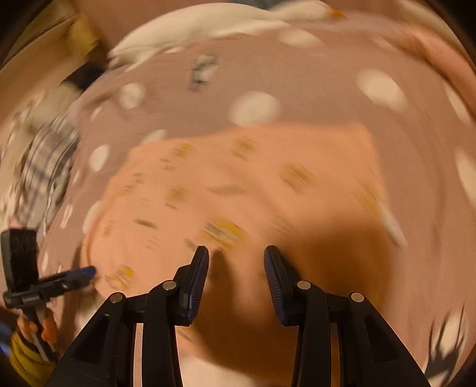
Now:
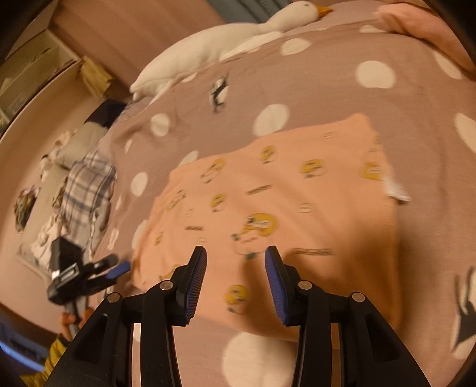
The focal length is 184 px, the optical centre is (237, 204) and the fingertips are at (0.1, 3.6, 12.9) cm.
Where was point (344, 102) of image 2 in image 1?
[342, 108]
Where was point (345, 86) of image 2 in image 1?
[346, 92]
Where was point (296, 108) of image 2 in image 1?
[286, 102]
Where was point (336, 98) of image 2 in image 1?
[333, 101]
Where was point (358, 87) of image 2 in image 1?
[361, 97]
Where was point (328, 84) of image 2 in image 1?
[328, 85]
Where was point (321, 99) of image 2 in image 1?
[316, 99]
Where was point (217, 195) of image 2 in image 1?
[178, 185]
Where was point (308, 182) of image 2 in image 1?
[288, 189]
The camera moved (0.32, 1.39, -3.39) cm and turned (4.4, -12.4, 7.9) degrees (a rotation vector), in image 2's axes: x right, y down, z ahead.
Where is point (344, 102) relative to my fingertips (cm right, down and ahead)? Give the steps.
Same point in image 1: (342, 108)
Lens distortion: too large to triangulate
Estimated depth ≈ 19.1 cm
Right of the camera ≈ 14.5 cm
Down from the camera ≈ -13.9 cm
From the fingertips = (right, down, depth) - fingertips = (14.5, -13.9, 19.1) - (0.1, 3.6, 12.9) = (14.4, -17.5, 6.2) cm
Between the fingers? no
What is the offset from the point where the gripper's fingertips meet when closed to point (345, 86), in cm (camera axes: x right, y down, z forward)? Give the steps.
Same point in image 1: (346, 92)
Lens distortion: too large to triangulate
Estimated depth ≈ 19.0 cm
Right of the camera ≈ 15.4 cm
Down from the camera ≈ -16.9 cm
From the fingertips = (right, down, depth) - fingertips = (15.4, -16.9, 19.0) - (0.1, 3.6, 12.9) = (15.3, -20.5, 6.1) cm
Between the fingers? no
